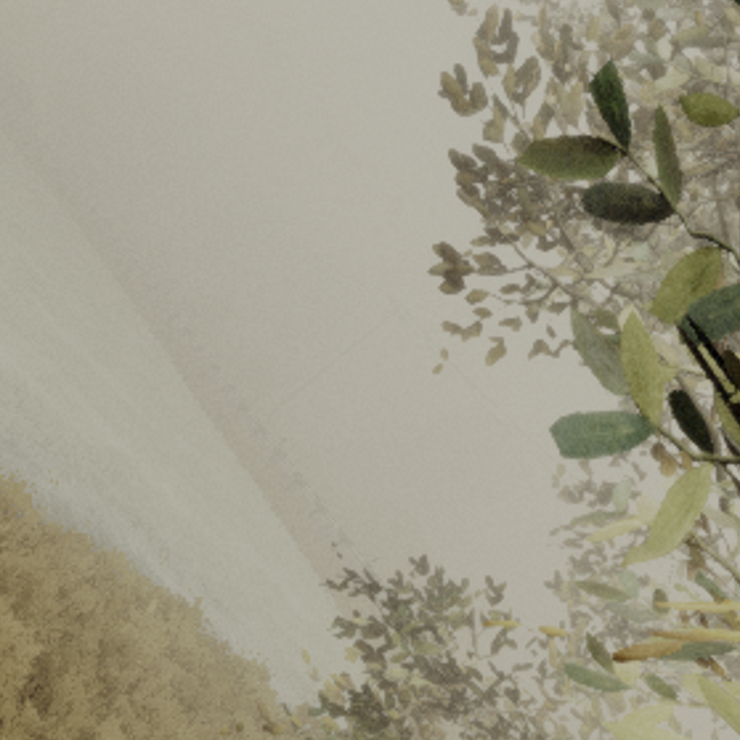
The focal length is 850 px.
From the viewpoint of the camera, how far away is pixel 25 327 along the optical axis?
18.9 m

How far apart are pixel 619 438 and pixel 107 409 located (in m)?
19.9

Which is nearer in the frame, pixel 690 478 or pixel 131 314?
pixel 690 478

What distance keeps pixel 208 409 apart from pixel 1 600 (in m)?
28.7

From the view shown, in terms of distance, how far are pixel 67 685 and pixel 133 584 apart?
2.83 meters

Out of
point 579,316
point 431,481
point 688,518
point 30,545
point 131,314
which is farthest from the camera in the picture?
point 431,481

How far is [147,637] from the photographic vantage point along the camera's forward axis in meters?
8.39

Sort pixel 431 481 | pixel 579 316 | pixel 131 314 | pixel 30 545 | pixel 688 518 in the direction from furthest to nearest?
pixel 431 481, pixel 131 314, pixel 30 545, pixel 688 518, pixel 579 316

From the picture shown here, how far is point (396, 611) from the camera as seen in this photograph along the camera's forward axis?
7.56 m

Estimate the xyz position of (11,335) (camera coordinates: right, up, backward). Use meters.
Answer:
(-7.56, 0.71, -17.10)

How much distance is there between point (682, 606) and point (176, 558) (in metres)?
14.2

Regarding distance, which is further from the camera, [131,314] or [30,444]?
[131,314]

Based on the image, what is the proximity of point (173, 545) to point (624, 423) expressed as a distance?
588 inches

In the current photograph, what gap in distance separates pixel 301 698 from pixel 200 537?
14.9 feet

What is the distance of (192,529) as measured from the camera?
58.5ft

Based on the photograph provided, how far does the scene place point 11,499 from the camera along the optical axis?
837 centimetres

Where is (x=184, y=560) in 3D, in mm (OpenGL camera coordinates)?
(-3425, -3473, -15007)

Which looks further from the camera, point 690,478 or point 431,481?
point 431,481

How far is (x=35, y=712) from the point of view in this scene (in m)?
6.28

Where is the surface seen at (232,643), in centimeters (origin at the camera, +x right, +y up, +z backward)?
(-231, -447, -1358)

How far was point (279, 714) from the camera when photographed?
36.8 feet
